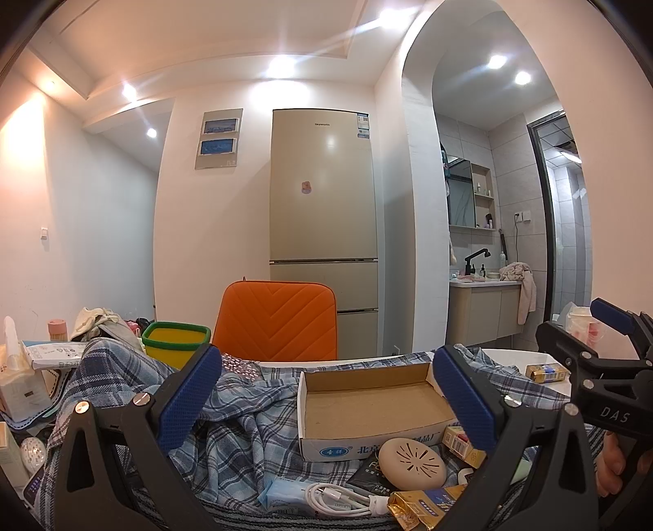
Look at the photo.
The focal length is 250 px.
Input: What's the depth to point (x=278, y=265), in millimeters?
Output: about 1165 millimeters
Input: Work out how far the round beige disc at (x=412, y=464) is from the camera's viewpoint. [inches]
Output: about 7.4 inches
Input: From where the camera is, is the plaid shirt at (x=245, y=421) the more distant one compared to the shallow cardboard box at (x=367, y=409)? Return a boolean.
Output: false
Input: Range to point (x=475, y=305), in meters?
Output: about 1.402 meters
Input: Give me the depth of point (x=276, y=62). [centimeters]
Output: about 140.2 centimeters
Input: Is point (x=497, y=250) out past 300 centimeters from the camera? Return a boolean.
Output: false
